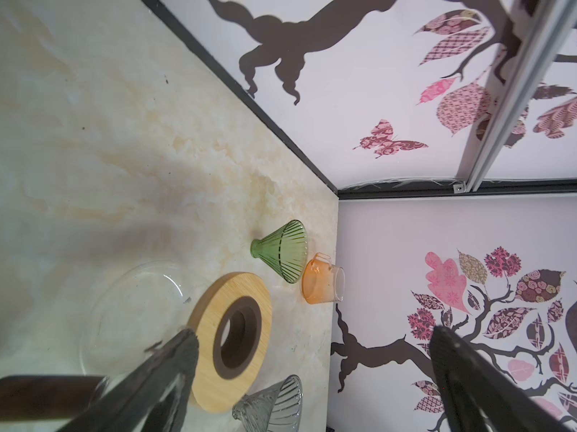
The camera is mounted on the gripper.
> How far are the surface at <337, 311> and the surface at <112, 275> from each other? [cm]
74cm
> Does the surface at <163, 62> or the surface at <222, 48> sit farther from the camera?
the surface at <222, 48>
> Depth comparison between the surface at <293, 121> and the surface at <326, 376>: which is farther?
the surface at <326, 376>
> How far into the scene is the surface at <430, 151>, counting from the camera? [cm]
60cm
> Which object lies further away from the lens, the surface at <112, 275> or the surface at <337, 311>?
the surface at <337, 311>
